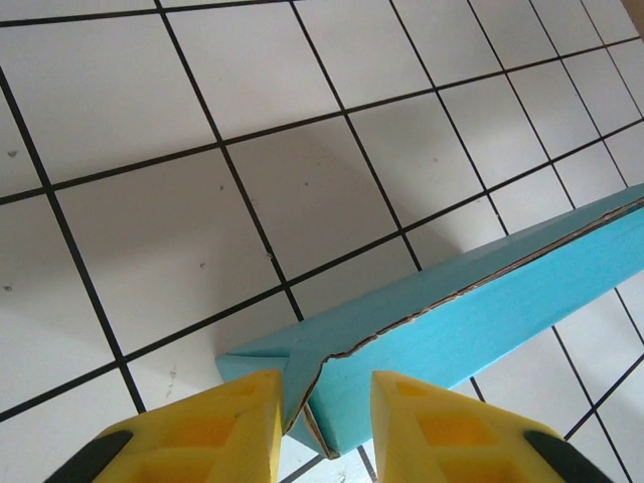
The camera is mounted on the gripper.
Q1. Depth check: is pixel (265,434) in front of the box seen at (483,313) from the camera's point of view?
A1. Yes.

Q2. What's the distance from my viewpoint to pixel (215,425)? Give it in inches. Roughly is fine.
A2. It's 3 inches away.

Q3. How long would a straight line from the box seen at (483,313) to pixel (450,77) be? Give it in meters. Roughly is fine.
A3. roughly 0.29 meters

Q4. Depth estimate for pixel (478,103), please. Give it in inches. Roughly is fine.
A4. It's 14 inches away.

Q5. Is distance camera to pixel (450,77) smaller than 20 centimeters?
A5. No.

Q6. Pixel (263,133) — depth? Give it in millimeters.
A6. Somewhere near 270 millimeters.

